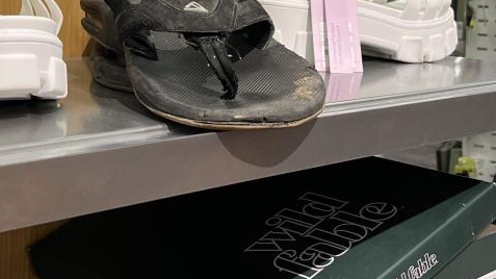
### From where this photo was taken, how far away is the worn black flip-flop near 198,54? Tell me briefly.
The estimated depth of the worn black flip-flop near 198,54 from the camera is 990 millimetres.

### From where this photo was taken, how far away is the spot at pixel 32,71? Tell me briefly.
The estimated depth of the spot at pixel 32,71 from the camera is 884 millimetres.

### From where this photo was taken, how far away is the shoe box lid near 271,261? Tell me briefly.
The estimated depth of the shoe box lid near 271,261 from the camera is 1125 millimetres.

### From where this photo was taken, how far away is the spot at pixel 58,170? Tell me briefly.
The estimated depth of the spot at pixel 58,170 from the camera is 813 millimetres.

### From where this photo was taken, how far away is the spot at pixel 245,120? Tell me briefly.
The estimated depth of the spot at pixel 245,120 from the camera is 891 millimetres.

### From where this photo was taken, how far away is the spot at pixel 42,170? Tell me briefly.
The estimated depth of the spot at pixel 42,170 from the camera is 804 millimetres.

